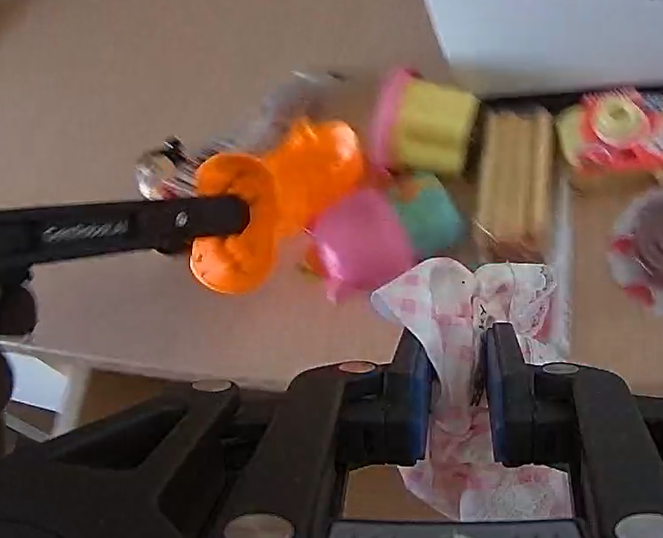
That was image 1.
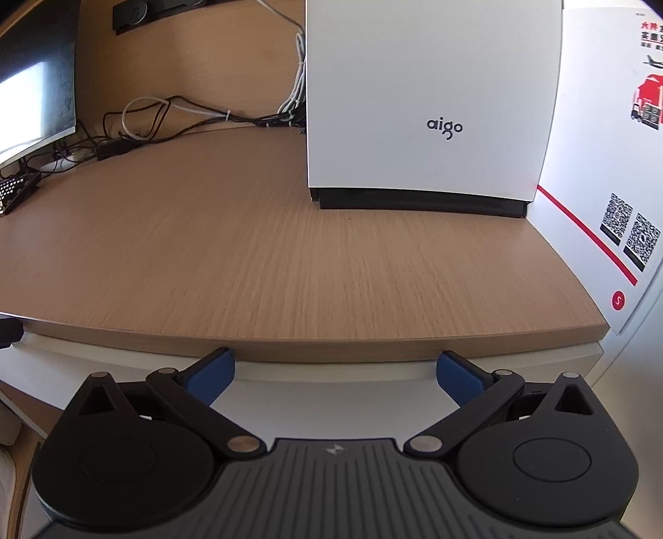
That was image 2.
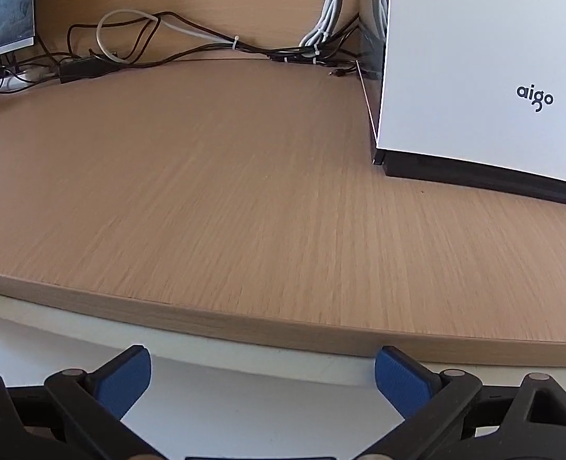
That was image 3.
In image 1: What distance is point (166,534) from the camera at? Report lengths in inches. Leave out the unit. 2.4
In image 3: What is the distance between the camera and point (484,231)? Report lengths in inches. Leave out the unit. 8.3
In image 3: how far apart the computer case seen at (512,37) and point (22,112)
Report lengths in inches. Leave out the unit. 21.1
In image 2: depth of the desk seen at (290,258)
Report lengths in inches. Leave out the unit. 7.9
